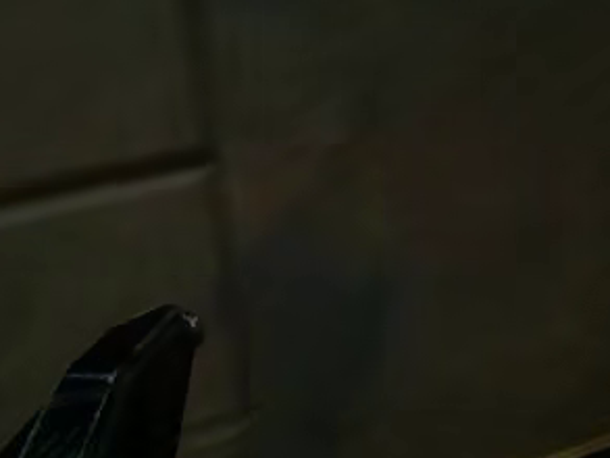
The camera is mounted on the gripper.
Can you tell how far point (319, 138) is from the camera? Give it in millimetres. 430
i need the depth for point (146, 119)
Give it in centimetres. 39
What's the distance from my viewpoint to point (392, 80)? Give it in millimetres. 416
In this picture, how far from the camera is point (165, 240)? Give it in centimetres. 45
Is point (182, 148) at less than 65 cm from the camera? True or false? True.
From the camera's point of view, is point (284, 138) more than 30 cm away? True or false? True.
